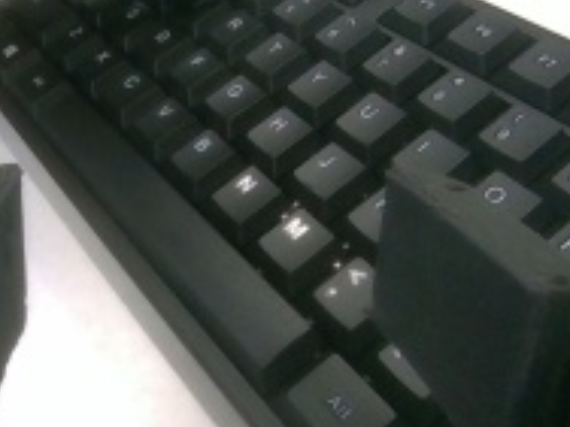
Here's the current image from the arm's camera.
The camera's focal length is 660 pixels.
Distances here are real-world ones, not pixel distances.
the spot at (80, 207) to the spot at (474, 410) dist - 12.7 cm
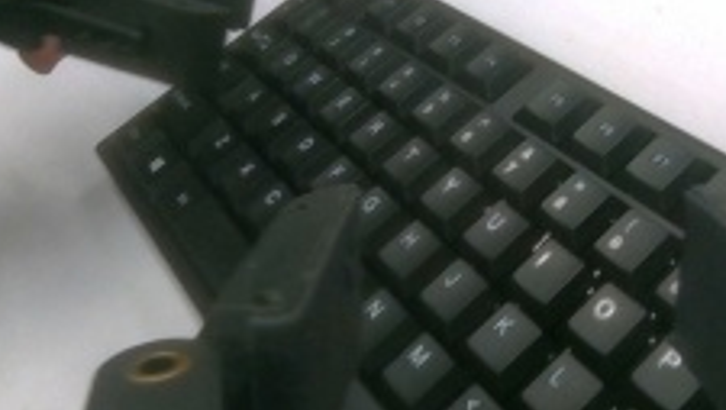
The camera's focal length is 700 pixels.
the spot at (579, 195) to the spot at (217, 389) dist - 12.8 cm
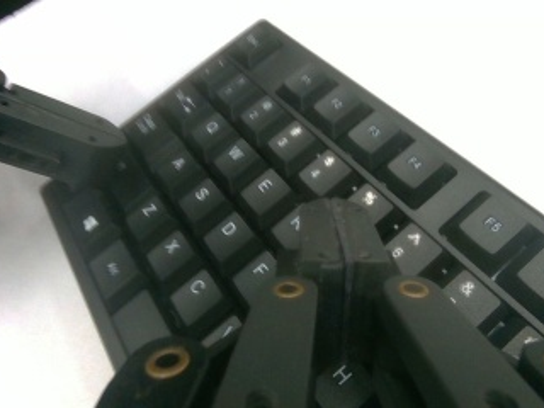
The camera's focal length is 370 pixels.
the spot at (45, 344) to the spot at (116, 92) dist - 13.0 cm
